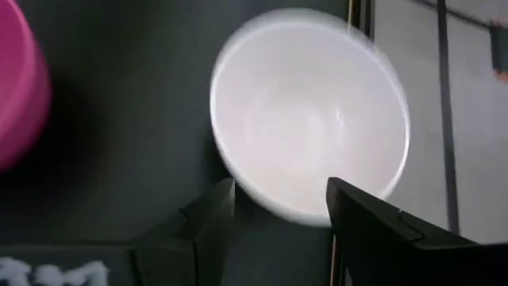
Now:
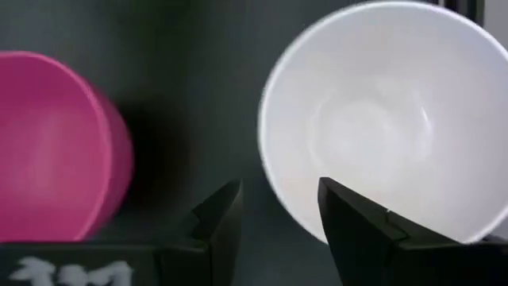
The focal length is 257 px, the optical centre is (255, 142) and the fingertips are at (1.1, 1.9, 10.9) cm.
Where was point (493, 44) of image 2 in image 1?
[385, 77]
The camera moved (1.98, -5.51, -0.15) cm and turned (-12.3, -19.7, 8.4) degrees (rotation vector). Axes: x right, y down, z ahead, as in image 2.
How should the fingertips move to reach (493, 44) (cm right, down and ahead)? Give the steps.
In image 1: (385, 77)
Lens distortion: small
With the camera's turn undone = (385, 77) rotated by (12.3, 19.7, -8.4) degrees = (529, -54)
Parallax in y = -54 - 44 = -98 px
Pixels from centre = -54 - 142 = -196 px
Depth = (focal length * move down - pixels from centre * move ahead) / parallax = (257 * (-5.51) - (-196) * (-0.15)) / (-98) = (-1416.07 - 29.4) / (-98) = -1445.47 / (-98) = 14.7 cm
Right of the camera ~ 13.8 cm
Down from the camera ~ -5.8 cm
From the fingertips = (right, down, depth) - fingertips = (13.8, -5.8, 14.7) - (1.1, 1.9, 10.9) = (12.7, -7.7, 3.8) cm
Between the fingers? no
